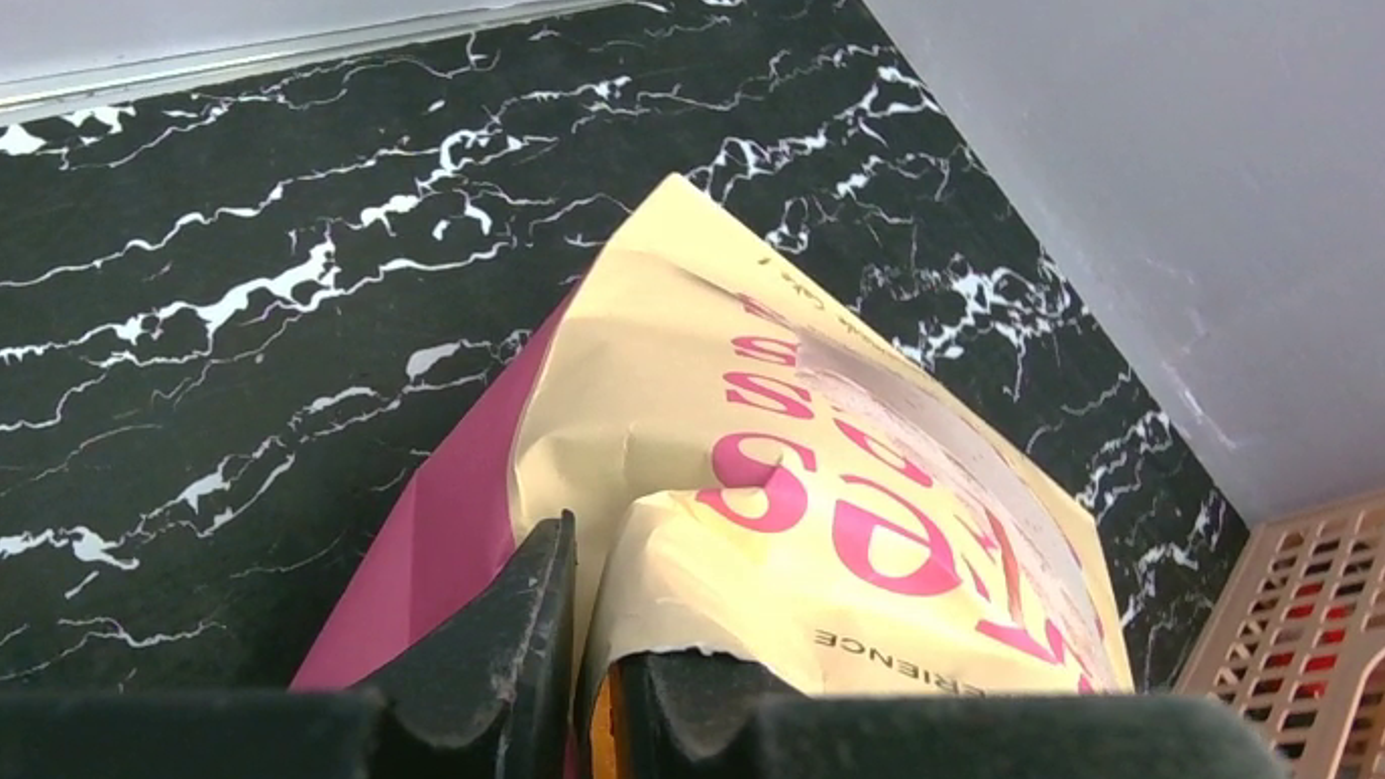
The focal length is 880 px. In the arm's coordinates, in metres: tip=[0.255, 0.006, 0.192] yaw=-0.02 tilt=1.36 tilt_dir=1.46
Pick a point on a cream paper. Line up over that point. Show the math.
Cream paper: at (828, 457)
Going straight down, the gripper lands at: (586, 554)
Gap right in the image: about 0.033 m
Gap up in the image: about 0.014 m
Image right, in the arm's axes = (cos(yaw), sin(yaw)) = (cos(-0.02), sin(-0.02)) = (1.000, -0.020)
Image up, in the arm's axes = (-sin(yaw), cos(yaw)) = (0.020, 1.000)
Move = gap right * image right + gap up * image up = 0.033 * (1.000, -0.020) + 0.014 * (0.020, 1.000) = (0.033, 0.013) m
New position = tip + move = (0.255, 0.006) + (0.033, 0.013) = (0.288, 0.019) m
Length of the move = sqrt(0.033^2 + 0.013^2) = 0.035 m
Lined up before the move (within 0.02 m)? 0.035 >= 0.02, so no
